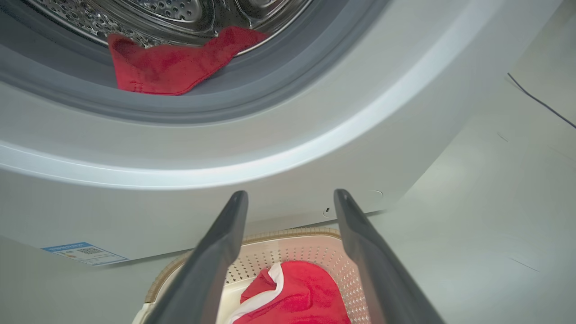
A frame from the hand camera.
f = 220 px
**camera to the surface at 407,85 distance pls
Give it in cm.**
The depth is 16.2 cm.

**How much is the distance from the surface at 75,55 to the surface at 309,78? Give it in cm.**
16.0 cm or so.

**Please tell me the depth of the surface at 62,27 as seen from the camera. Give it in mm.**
Maybe 139 mm.

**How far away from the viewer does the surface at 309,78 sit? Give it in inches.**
Estimated at 6.2 in.

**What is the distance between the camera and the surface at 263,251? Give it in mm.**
The surface at 263,251 sits about 271 mm away.

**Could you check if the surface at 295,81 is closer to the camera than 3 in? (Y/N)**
N.

